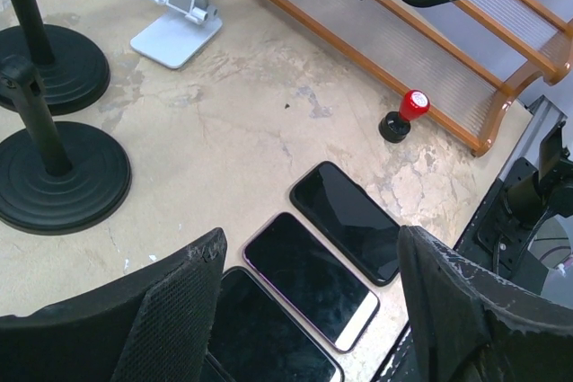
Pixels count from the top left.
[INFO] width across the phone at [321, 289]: 6.8 cm
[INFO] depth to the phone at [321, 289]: 39.2 cm
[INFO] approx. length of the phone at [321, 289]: 14.5 cm
